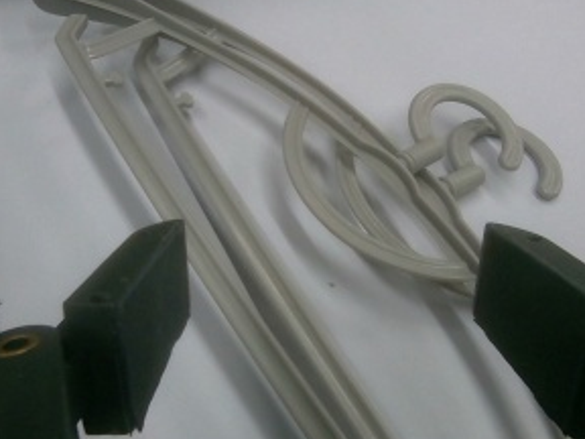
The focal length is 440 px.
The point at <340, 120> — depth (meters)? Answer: approximately 0.233 meters
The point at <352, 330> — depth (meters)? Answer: approximately 0.187 meters
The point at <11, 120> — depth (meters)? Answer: approximately 0.232 meters
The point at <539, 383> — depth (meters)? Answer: approximately 0.081 meters
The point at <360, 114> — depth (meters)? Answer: approximately 0.245 meters
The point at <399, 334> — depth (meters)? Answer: approximately 0.188 meters
